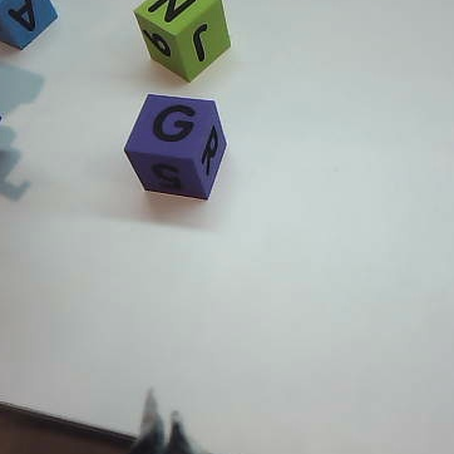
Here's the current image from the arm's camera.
the purple block at (176, 146) fingertip range (inches) ... 11.5
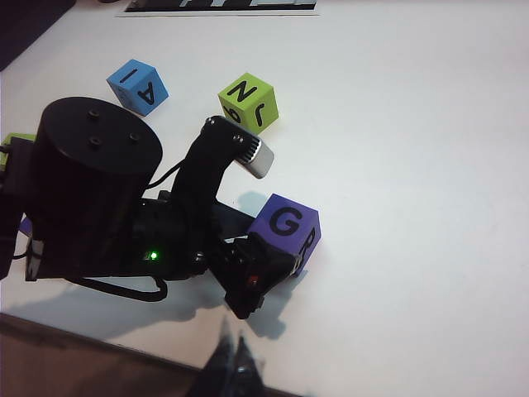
the purple block at (287, 223) fingertip range (inches) ... 10.1
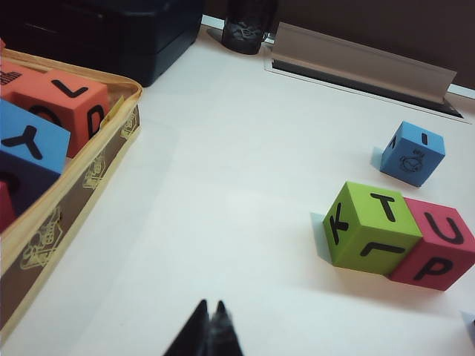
the blue block at (414, 152) fingertip range (inches) ... 14.0
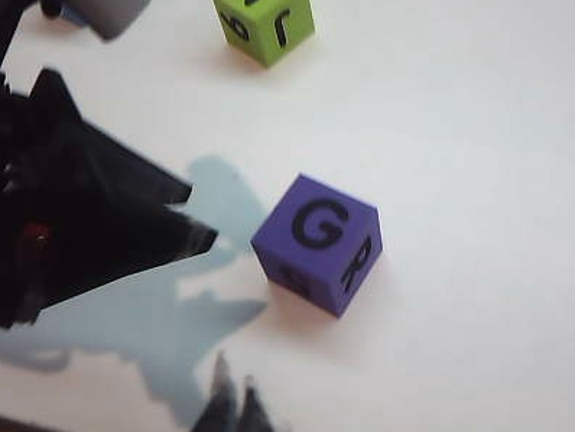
the purple block at (317, 246) fingertip range (inches) ... 9.8
